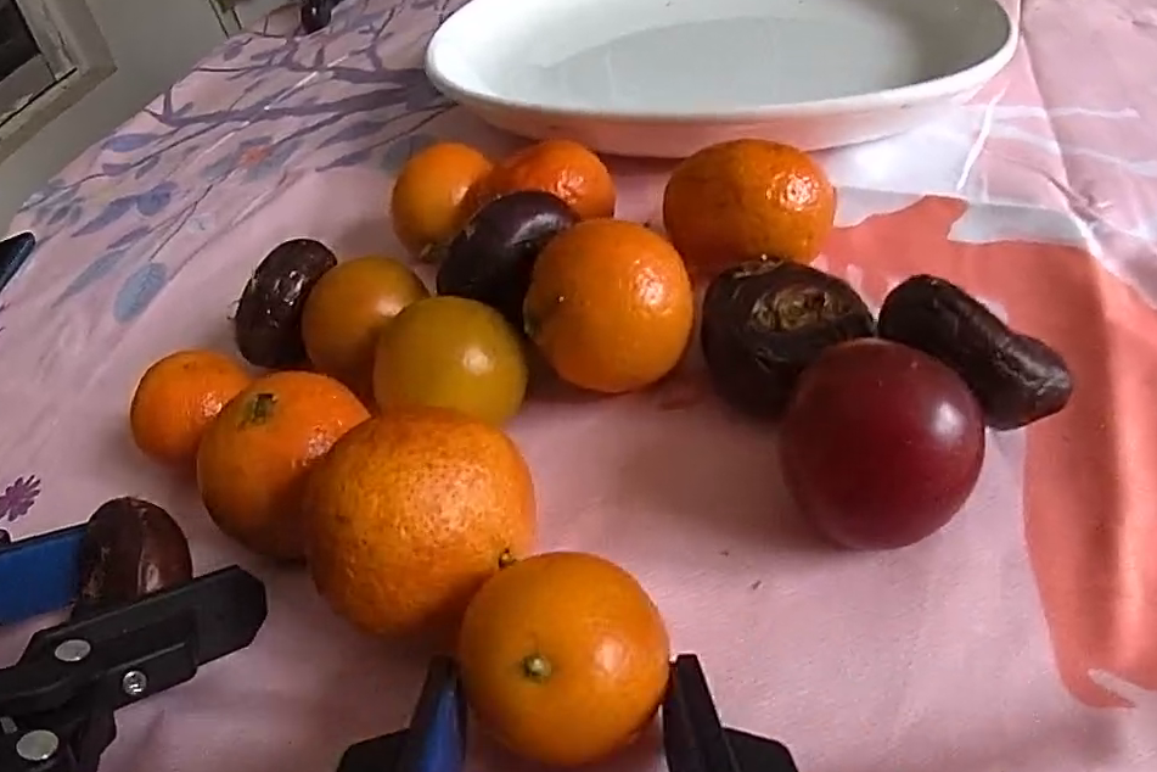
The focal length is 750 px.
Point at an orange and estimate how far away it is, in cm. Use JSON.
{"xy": [563, 648], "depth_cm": 10.5}
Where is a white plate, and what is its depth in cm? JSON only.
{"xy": [678, 43], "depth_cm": 30.1}
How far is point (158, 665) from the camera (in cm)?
12.0
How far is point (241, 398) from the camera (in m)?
0.155
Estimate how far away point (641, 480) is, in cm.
16.3
